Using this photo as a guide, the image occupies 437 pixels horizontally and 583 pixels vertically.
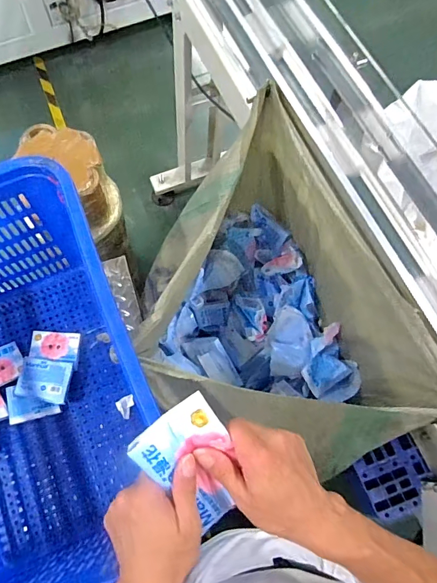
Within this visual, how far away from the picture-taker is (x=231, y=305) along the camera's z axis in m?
0.973

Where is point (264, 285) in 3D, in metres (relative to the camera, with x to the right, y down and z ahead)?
(0.103, -0.013, 0.973)

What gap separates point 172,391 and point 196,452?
1.197 ft

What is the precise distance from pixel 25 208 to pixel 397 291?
2.388 ft

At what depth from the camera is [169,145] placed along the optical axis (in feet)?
8.397

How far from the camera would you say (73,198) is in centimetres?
70.5

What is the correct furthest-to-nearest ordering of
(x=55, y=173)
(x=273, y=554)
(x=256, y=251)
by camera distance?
(x=256, y=251) > (x=55, y=173) > (x=273, y=554)

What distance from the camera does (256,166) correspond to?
95.9cm

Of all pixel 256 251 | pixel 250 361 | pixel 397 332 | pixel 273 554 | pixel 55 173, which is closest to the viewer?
pixel 273 554

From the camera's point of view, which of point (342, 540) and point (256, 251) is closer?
point (342, 540)

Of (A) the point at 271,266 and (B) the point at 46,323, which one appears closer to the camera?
(A) the point at 271,266

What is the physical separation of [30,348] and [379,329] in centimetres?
78.9

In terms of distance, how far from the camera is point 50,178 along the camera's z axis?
74.1 cm

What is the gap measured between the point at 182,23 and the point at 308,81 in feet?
1.685

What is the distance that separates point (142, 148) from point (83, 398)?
2.095 m

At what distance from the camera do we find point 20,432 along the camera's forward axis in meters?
0.907

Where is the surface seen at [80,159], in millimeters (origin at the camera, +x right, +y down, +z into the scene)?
(-368, -346, 1043)

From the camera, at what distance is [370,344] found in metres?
0.732

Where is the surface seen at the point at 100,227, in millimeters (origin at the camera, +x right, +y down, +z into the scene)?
(-324, -172, 1069)

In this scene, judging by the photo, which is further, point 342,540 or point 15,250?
point 15,250

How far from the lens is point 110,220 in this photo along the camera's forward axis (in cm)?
113.8

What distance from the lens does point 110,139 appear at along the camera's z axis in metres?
2.712

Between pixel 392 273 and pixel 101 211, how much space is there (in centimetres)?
74.2
